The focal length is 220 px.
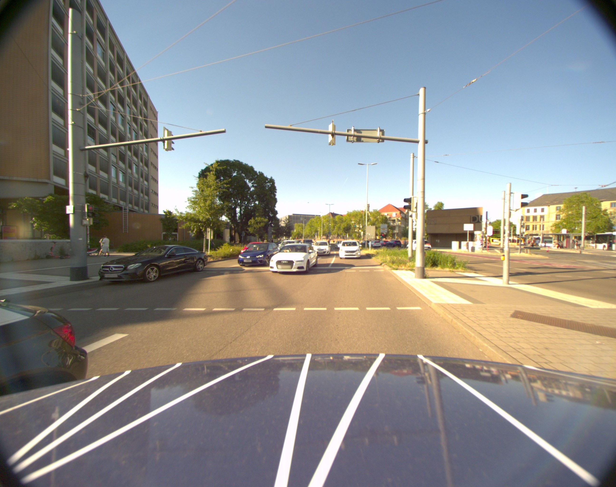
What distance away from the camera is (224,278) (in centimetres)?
987

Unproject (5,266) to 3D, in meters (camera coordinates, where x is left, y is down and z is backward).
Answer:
(17.05, 1.14, -12.14)

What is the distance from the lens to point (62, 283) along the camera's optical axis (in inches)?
347

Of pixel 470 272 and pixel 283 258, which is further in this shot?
pixel 470 272

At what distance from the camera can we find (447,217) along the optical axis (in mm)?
42284

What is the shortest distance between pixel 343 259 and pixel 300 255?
770cm

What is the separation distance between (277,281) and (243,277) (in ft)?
6.95

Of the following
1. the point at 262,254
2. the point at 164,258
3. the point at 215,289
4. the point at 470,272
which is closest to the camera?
the point at 215,289

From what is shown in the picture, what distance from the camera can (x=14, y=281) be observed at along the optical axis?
8.76 meters

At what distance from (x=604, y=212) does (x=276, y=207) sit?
118m

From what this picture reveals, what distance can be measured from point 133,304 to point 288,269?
529cm

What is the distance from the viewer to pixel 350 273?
416 inches

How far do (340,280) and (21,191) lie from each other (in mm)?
35574

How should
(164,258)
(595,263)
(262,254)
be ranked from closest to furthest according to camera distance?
(164,258), (262,254), (595,263)

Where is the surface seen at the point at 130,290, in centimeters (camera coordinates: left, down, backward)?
(634, 159, -766)

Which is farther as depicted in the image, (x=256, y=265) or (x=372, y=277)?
(x=256, y=265)

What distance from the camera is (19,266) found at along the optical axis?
12.2 m

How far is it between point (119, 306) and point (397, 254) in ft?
55.0

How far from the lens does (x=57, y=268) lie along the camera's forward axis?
39.1ft

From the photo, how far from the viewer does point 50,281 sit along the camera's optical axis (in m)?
9.01

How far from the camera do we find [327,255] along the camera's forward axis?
21.7 m

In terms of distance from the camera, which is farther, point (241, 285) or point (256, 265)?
point (256, 265)

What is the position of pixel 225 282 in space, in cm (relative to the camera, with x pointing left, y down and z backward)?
(338, 150, -878)
